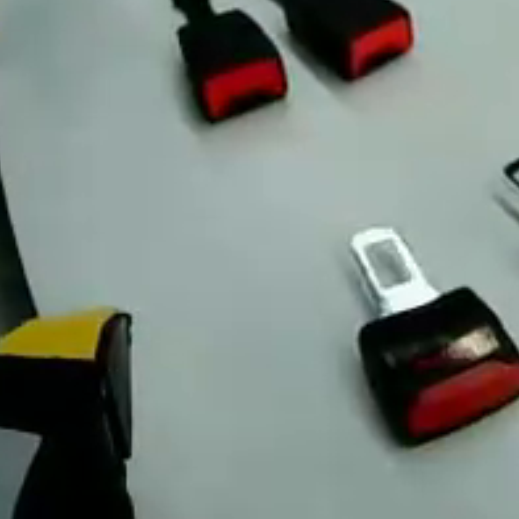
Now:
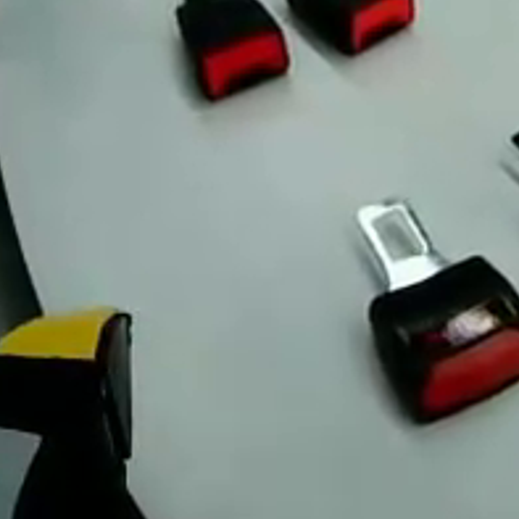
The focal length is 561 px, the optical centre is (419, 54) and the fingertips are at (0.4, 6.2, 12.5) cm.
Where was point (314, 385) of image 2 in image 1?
[305, 407]
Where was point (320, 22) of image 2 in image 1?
[319, 47]
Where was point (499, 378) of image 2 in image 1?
[482, 405]
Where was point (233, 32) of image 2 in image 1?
[233, 56]
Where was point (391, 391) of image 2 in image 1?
[379, 414]
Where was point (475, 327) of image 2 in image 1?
[461, 357]
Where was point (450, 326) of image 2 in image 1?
[437, 355]
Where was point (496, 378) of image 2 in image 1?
[480, 405]
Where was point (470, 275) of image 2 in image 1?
[457, 305]
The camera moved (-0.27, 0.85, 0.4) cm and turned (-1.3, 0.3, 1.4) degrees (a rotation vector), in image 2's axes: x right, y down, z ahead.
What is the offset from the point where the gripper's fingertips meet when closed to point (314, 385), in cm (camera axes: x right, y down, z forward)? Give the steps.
Match in image 1: (305, 407)
Lens distortion: too large to triangulate
Estimated depth: about 17.5 cm
Right of the camera: about -3.8 cm
Down from the camera: about 12.0 cm
From the fingertips = (right, down, depth) - fingertips = (-3.8, 12.0, 17.5) - (0.4, 6.2, 12.5) = (-4.2, 5.8, 5.0) cm
Between the fingers? no
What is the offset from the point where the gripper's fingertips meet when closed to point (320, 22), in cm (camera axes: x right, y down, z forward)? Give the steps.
Match in image 1: (319, 47)
Lens distortion: small
Without the rotation = (319, 47) rotated by (1.3, -0.3, -1.4) degrees = (316, 37)
Parallax in y = 37 - 22 = 15 px
Pixels from centre = 37 - 54 = -17 px
Depth = (focal length * move down - pixels from centre * move ahead) / parallax = (561 * 0.85 - (-17) * 0.4) / 15 = (476.85 - (-6.8)) / 15 = 483.65 / 15 = 32.2 cm
Right of the camera = (x - centre x) * depth / focal length = (320 - 419) * 32.2 / 561 = -5.7 cm
Down from the camera = (y - centre y) * depth / focal length = (22 - 54) * 32.2 / 561 = -1.8 cm
From the fingertips = (right, down, depth) - fingertips = (-5.7, -1.8, 32.2) - (0.4, 6.2, 12.5) = (-6.1, -8.0, 19.7) cm
Between the fingers? no
